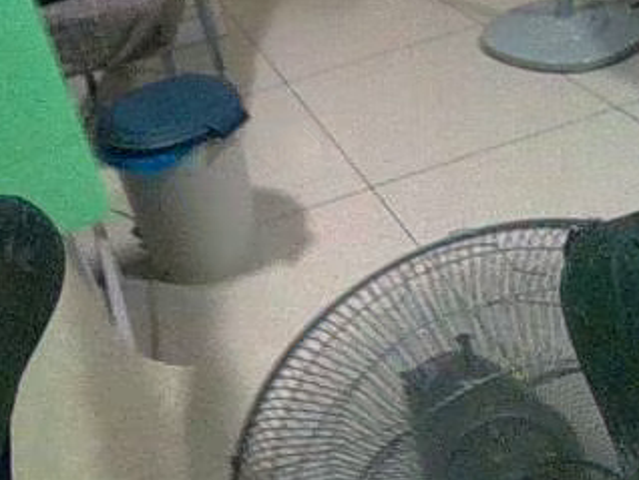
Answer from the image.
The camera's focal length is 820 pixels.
the surface at 589,456 observed depth:
63.2 cm
the surface at 318,374 depth (from camera):
61.3 cm
the surface at 57,113/the surface at 629,314 farther from lens:
The surface at 57,113
sensor-to-surface at 479,252 distance:
59.7 cm
depth order the surface at 471,352 vs the surface at 69,121 - farther:
The surface at 471,352
